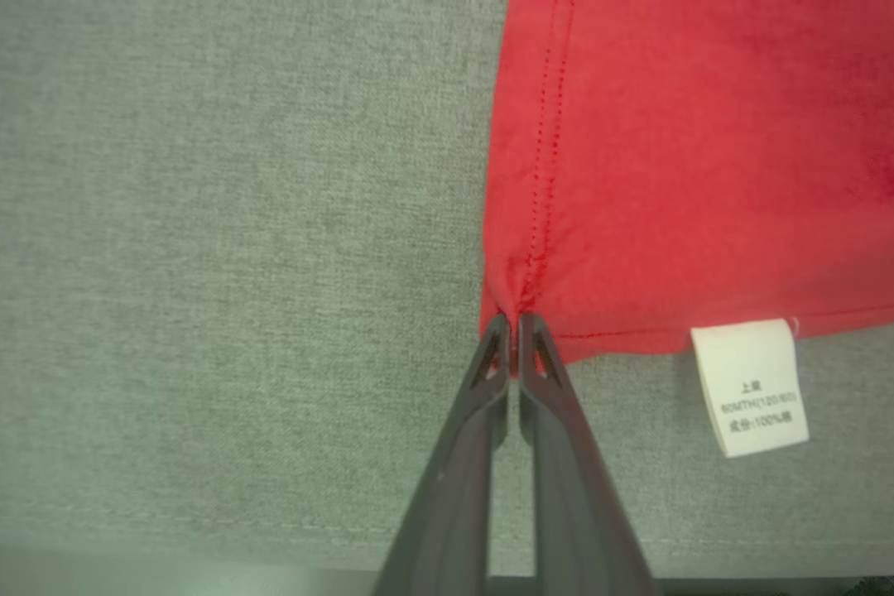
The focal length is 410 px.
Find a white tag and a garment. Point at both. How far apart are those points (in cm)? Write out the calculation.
White tag: pixel (746, 353), depth ~ 10.5 cm
Garment: pixel (764, 156), depth ~ 11.3 cm
Gap in the image plane ~ 5.6 cm
Depth gap = 11.3 - 10.5 = 0.8 cm
Distance = sqrt(gap in the image plane**2 + depth gap**2) = sqrt(5.6**2 + 0.8**2) = 5.7 cm
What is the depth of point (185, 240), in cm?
10.8
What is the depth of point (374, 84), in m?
0.113
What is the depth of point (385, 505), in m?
0.112
